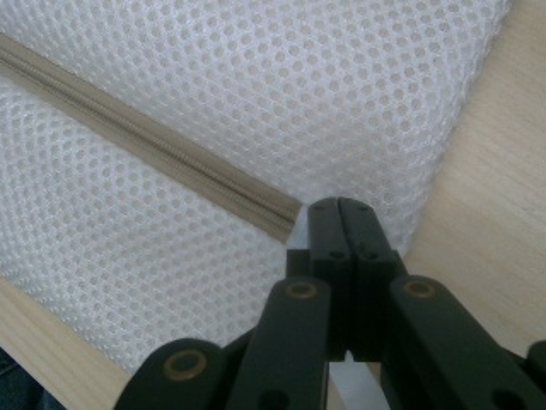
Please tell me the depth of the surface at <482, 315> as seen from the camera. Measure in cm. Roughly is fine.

10 centimetres.

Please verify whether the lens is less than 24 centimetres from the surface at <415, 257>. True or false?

True.

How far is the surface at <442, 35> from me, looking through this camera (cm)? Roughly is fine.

10 centimetres.

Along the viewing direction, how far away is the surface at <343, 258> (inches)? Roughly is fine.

3 inches.

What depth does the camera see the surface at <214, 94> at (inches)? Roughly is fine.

5 inches.

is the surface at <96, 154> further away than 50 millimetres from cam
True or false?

True.

